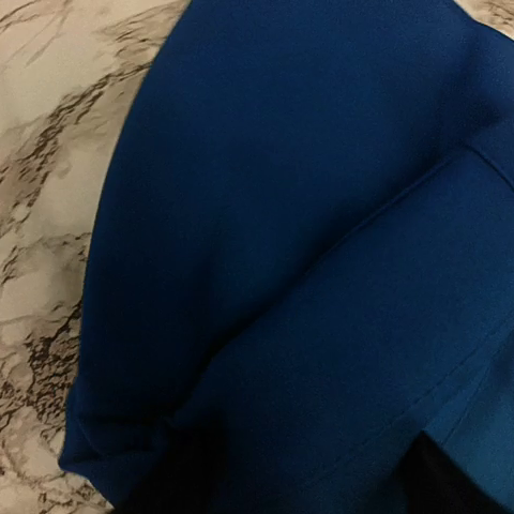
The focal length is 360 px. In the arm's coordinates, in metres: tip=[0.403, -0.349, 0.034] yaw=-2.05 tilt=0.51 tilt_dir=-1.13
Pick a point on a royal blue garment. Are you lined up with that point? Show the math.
Royal blue garment: pixel (346, 203)
Spot straight below the gripper: (305, 452)
Error right in the image ≈ 0.019 m
Error up in the image ≈ 0.071 m
Image right, in the arm's axes = (cos(yaw), sin(yaw)) = (cos(-2.05), sin(-2.05)) = (-0.461, -0.887)
Image up, in the arm's axes = (-sin(yaw), cos(yaw)) = (0.887, -0.461)
Move = error right × image right + error up × image up = 0.019 × (-0.461, -0.887) + 0.071 × (0.887, -0.461) = (0.054, -0.050) m
Target = tip + move = (0.403, -0.349) + (0.054, -0.050) = (0.457, -0.399) m
Length of the move = √(0.054² + (-0.050)²) = 0.074 m
Lined up (within 0.02 m)? 0.074 ≥ 0.02, so no
